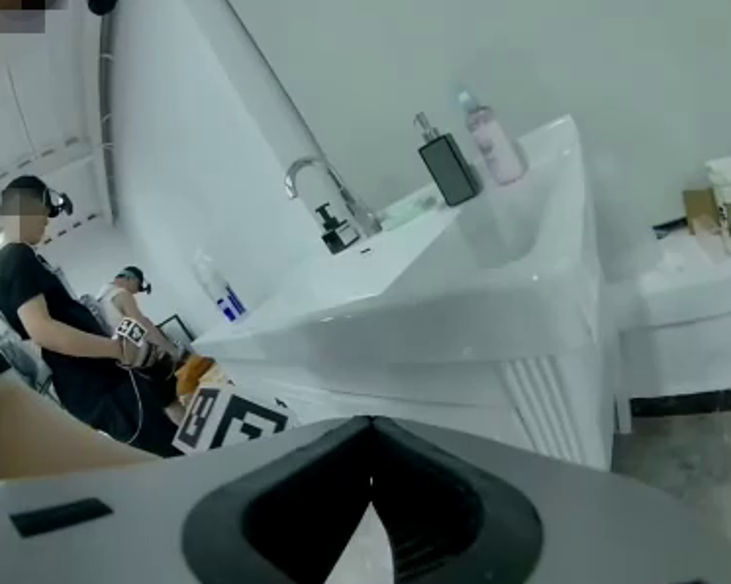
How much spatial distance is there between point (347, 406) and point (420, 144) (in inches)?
27.70

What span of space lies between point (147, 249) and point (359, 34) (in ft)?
10.210

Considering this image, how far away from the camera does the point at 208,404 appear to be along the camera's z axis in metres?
0.229

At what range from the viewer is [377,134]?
830 millimetres

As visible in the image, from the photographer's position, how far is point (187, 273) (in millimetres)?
2199

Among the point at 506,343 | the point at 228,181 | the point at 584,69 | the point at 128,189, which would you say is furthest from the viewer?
the point at 128,189

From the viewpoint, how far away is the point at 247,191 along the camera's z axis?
1085 millimetres

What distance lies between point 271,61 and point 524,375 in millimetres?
1210

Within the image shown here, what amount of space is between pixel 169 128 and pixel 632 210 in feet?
6.052

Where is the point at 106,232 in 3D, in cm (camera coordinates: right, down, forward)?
(-348.0, -74.8, 325.0)

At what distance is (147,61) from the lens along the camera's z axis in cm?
104.6

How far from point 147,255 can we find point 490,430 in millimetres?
3703

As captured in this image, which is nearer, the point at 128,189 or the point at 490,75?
the point at 490,75

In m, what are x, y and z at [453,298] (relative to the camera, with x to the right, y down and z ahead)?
(0.047, 0.004, 0.153)

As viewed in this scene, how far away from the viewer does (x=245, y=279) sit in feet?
5.080

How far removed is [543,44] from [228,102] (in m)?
0.972

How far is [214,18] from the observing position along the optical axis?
2.577 feet

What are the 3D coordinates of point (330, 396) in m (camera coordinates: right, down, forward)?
(-0.057, 0.169, 0.466)

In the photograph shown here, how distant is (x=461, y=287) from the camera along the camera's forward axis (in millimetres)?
153

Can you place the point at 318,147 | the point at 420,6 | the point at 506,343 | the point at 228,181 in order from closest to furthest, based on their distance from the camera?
1. the point at 506,343
2. the point at 420,6
3. the point at 318,147
4. the point at 228,181

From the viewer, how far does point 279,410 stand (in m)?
0.243

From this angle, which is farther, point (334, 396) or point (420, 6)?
point (420, 6)

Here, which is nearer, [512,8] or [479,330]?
[479,330]
